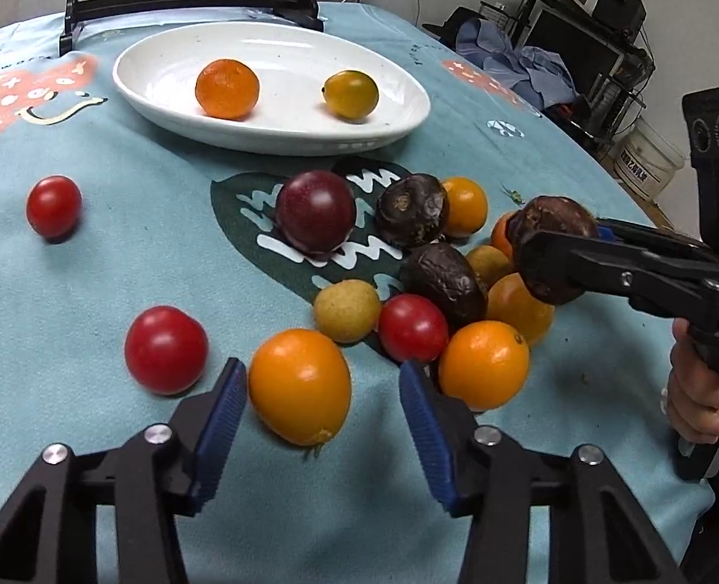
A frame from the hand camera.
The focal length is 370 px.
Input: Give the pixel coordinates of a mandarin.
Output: x=227, y=88
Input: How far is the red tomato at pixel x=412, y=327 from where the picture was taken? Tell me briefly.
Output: Around 14.3cm.
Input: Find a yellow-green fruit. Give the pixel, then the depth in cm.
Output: x=351, y=94, 23.6cm
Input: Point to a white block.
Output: I don't see a white block.
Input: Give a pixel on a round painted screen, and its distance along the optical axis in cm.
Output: This photo doesn't show any round painted screen.
